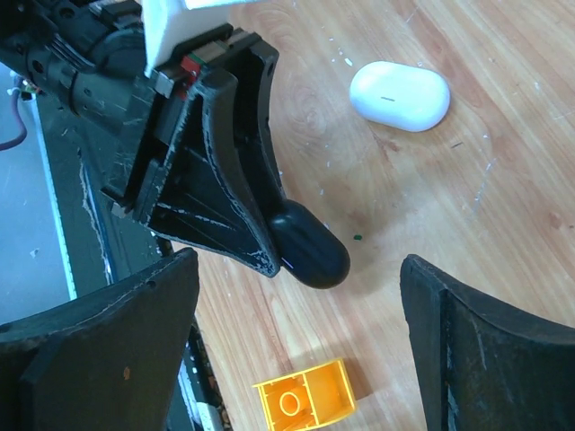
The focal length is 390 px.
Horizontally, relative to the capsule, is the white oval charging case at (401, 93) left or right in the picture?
Right.
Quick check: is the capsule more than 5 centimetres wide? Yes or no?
No.
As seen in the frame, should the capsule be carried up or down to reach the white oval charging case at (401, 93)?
Up.
